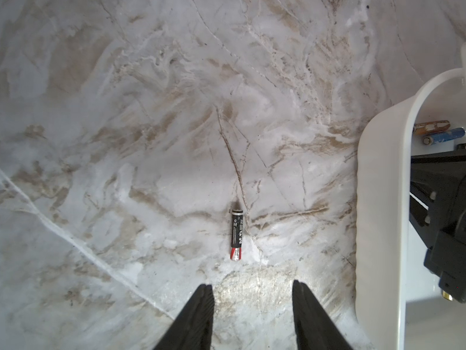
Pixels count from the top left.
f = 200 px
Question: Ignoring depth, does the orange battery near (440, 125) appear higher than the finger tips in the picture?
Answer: yes

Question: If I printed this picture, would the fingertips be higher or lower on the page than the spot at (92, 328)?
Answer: higher

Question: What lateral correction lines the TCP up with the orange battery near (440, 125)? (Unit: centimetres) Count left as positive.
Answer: -19.2

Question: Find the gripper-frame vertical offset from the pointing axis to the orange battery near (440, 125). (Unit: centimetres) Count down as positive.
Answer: -4.6

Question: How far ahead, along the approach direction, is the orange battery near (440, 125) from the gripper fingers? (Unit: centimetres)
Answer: 14.2

